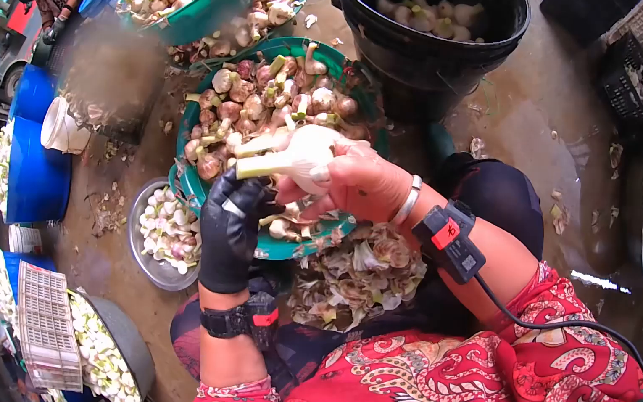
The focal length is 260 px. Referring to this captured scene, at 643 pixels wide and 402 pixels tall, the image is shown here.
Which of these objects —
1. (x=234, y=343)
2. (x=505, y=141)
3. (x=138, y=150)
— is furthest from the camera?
(x=138, y=150)

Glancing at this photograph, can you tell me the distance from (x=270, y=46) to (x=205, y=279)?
590 mm

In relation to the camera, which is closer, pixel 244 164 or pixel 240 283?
pixel 244 164

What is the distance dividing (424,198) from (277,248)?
0.416 m

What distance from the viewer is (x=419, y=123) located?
24.37 inches

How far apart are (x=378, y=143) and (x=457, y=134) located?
293mm

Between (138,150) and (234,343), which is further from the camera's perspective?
(138,150)

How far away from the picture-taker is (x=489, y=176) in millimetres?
270

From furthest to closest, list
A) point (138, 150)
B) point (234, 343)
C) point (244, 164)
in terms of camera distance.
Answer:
1. point (138, 150)
2. point (234, 343)
3. point (244, 164)

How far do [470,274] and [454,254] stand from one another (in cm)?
2.5

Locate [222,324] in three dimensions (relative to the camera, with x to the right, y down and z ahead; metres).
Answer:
(-0.113, 0.142, 0.255)

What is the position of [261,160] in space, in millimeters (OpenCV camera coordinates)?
(-54, -36, 227)

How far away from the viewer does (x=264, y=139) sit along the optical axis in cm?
28.1

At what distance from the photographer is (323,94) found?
57.6 cm

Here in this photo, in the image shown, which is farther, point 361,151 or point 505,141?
point 505,141

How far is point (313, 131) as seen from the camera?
0.236 m

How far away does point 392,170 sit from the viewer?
228 millimetres

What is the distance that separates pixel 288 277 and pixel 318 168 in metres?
0.560

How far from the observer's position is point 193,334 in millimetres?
300

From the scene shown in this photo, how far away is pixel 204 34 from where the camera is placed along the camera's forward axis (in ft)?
1.880

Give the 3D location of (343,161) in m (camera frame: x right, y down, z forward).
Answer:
(0.019, -0.032, 0.212)

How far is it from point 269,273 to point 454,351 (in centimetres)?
48.7

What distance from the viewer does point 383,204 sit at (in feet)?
0.787
